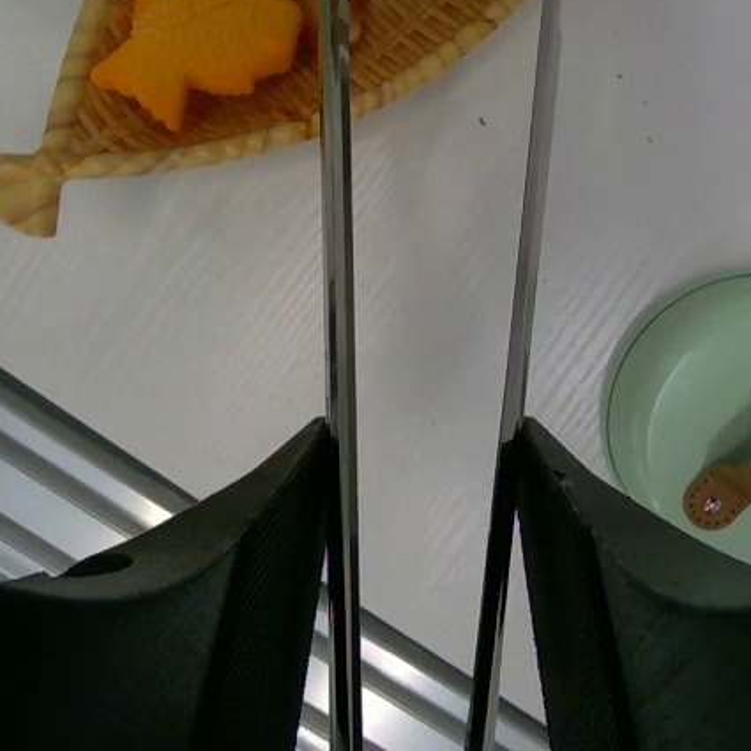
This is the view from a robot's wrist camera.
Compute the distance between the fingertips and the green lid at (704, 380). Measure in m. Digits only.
0.126
